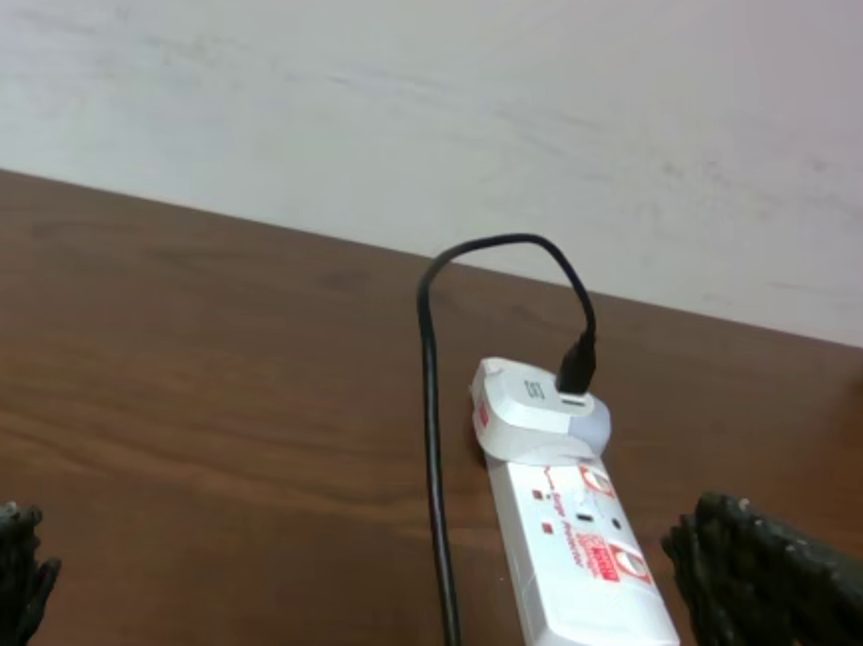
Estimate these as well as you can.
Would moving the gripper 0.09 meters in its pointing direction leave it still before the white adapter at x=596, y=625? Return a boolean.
True

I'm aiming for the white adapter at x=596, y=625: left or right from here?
Right, that's it.

